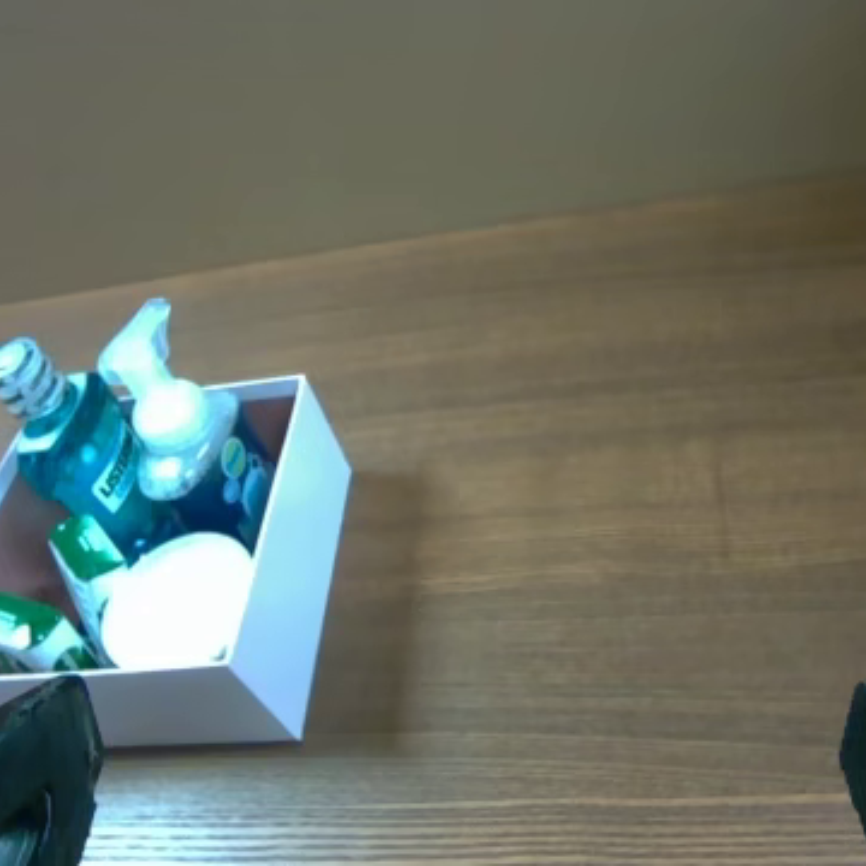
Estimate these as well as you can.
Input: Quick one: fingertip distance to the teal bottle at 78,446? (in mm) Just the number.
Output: 396
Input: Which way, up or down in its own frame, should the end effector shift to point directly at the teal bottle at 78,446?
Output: down
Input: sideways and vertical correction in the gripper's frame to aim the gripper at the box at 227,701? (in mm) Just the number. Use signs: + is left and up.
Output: (+129, -205)
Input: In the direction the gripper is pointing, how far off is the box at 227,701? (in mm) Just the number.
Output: 216
